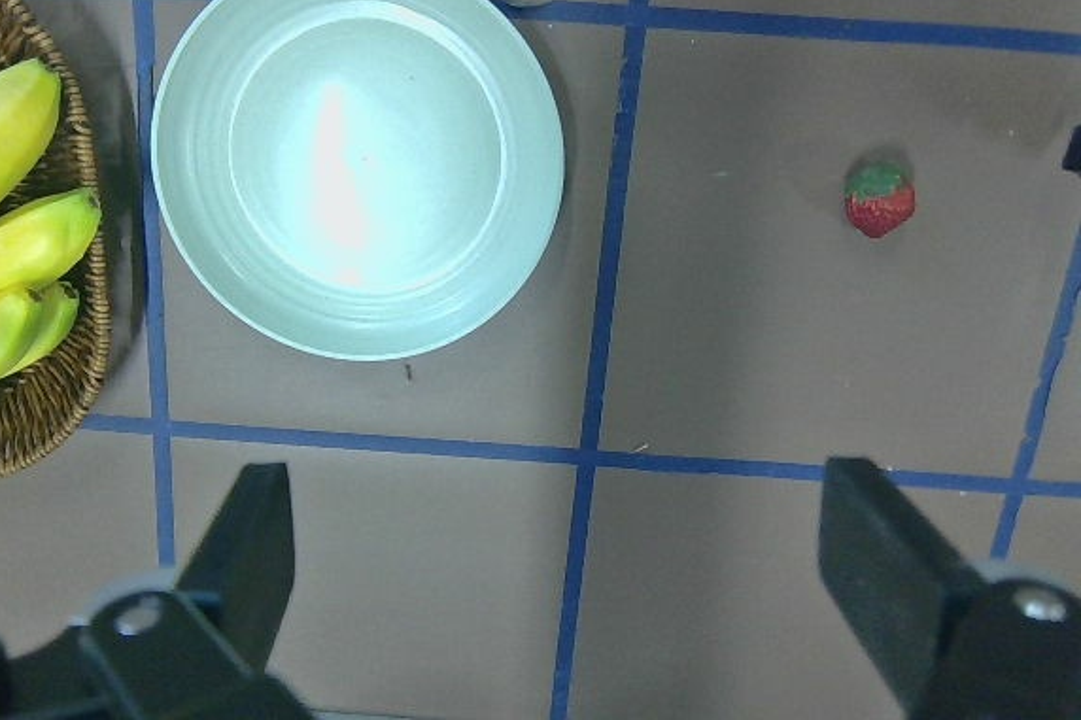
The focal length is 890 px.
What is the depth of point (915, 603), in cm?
11.2
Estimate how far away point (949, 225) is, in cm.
44.7
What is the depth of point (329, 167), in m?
0.442
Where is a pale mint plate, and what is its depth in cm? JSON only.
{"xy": [360, 144], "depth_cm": 43.8}
